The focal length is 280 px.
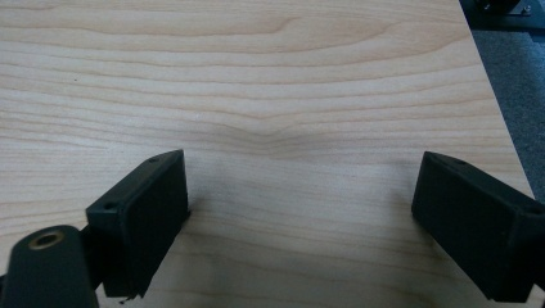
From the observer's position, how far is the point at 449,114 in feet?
0.39

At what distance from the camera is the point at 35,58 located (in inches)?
5.38

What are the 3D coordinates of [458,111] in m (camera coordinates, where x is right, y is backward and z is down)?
(0.081, -0.120, -0.019)

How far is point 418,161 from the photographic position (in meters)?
0.11

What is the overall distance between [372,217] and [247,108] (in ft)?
0.22

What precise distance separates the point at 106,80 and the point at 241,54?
0.06 m

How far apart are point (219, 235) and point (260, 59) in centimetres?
8.4

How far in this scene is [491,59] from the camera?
39.39 inches

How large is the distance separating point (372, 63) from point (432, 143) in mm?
47

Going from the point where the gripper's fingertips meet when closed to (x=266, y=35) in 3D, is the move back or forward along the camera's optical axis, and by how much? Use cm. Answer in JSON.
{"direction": "forward", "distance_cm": 3.0}

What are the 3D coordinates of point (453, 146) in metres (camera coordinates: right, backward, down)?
(0.073, -0.112, -0.003)

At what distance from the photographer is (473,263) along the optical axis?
6.9cm

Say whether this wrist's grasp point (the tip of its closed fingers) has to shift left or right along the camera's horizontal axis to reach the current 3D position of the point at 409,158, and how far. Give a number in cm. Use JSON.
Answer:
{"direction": "right", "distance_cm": 4.5}

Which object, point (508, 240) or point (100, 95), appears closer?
point (508, 240)

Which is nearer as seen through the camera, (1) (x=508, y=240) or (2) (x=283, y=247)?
(1) (x=508, y=240)

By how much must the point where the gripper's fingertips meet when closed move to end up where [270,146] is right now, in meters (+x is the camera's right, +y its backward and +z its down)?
(-0.009, 0.000, -0.009)

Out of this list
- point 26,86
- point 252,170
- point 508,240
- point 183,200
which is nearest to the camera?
point 508,240

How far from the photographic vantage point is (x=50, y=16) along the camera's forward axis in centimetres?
15.1

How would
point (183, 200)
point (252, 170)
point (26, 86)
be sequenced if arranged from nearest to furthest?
point (183, 200) < point (252, 170) < point (26, 86)

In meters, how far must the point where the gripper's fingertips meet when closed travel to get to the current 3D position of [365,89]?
0.05

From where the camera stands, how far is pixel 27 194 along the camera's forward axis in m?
0.10

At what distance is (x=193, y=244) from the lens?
0.10 m

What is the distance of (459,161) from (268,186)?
61 millimetres

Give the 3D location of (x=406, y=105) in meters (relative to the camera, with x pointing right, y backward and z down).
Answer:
(0.059, -0.122, -0.021)

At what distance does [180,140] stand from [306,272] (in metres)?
0.07

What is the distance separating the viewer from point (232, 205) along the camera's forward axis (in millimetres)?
101

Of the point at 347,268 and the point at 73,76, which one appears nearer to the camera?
the point at 347,268
